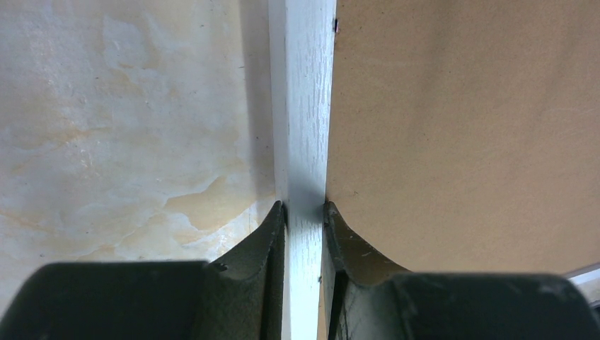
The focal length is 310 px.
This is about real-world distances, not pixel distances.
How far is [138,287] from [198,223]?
0.127 meters

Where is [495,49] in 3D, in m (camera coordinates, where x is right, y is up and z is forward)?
(0.094, 0.059, 0.149)

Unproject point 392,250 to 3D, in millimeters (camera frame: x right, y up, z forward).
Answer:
(57, -53, 200)

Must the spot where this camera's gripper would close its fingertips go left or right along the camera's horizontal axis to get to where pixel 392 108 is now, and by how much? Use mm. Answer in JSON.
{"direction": "right", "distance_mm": 43}

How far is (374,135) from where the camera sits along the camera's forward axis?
153 mm

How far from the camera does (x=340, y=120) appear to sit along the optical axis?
0.471 feet

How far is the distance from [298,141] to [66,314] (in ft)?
0.328

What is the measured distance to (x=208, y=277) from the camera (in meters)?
0.033

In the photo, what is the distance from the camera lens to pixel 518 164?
0.639ft

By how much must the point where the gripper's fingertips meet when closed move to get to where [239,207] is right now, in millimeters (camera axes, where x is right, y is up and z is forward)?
(-33, 0, 6)

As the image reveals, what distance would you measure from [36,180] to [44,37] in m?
0.056

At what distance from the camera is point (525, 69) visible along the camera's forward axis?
161 millimetres

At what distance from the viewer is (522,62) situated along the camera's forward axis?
6.23 inches

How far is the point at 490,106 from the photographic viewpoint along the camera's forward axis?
16.6 cm

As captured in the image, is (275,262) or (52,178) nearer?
(275,262)

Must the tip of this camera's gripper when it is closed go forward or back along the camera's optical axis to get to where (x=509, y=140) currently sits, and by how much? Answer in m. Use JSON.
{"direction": "forward", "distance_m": 0.033}

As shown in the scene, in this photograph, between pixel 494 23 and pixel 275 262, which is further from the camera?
pixel 494 23

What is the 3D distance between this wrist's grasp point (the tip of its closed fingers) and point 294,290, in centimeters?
4.7

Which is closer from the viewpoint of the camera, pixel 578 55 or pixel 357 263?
pixel 357 263

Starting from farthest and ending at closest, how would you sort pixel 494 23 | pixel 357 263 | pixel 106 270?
pixel 494 23
pixel 357 263
pixel 106 270

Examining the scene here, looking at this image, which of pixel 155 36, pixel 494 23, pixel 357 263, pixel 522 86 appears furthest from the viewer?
pixel 522 86

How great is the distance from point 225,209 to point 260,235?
5.9cm

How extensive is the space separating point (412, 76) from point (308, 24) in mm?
60

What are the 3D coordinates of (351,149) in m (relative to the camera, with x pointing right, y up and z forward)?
(0.023, 0.010, 0.152)

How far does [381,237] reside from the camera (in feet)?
0.624

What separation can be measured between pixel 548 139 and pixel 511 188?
38mm

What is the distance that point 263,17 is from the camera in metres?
0.115
